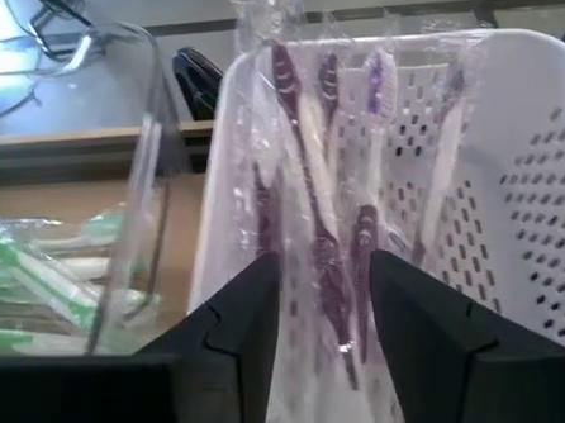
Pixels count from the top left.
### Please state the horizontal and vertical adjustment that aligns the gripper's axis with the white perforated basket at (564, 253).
right 10.4 centimeters and down 2.8 centimeters

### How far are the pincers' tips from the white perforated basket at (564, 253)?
~12.2 centimeters

